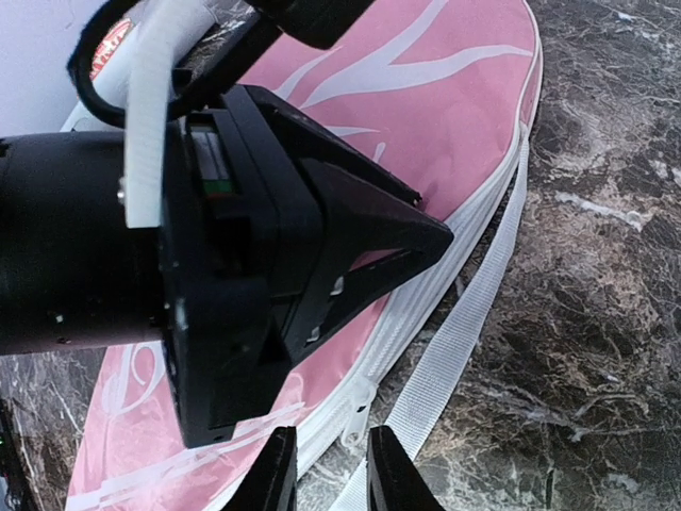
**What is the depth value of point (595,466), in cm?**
~9.9 cm

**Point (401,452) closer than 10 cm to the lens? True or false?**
True

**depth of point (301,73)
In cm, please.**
~20.7 cm

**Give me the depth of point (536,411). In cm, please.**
~11.8 cm

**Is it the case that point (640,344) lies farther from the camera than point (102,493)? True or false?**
False

